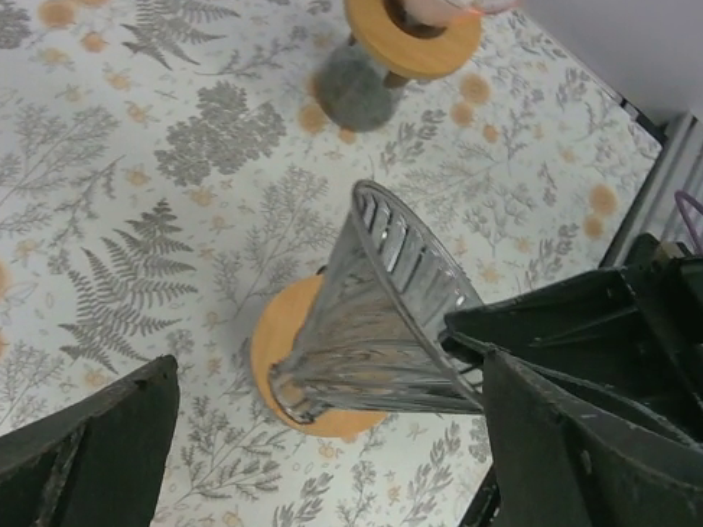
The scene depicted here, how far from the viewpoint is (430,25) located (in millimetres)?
462

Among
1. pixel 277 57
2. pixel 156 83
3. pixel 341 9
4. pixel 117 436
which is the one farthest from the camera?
pixel 341 9

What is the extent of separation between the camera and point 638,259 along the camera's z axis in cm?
67.1

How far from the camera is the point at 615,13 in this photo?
0.72 m

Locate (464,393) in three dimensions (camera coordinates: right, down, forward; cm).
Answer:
(4.2, 4.9, 21.2)

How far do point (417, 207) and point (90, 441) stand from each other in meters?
0.52

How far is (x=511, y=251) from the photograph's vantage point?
0.62m

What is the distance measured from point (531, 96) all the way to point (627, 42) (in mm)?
169

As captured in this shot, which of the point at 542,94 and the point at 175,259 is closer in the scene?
the point at 175,259

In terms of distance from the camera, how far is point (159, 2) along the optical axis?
1.812 feet

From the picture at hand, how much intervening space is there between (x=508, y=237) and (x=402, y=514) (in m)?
0.31

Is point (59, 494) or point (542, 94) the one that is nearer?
point (59, 494)

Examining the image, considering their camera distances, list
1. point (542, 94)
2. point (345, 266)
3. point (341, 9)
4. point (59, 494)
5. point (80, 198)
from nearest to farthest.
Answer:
point (59, 494) < point (345, 266) < point (80, 198) < point (341, 9) < point (542, 94)

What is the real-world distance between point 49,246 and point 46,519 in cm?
44.1

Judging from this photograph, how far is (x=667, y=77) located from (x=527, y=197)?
287mm

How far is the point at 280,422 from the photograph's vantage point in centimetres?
49.0

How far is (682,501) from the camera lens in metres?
0.06

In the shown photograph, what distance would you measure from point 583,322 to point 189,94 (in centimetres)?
42.9

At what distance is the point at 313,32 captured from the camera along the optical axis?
0.60m

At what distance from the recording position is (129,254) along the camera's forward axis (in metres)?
0.48

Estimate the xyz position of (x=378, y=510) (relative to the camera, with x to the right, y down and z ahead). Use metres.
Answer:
(0.025, 0.224, 0.501)

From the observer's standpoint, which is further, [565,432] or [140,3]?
[140,3]

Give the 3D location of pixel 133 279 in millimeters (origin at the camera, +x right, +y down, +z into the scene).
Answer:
(-187, 14, 480)
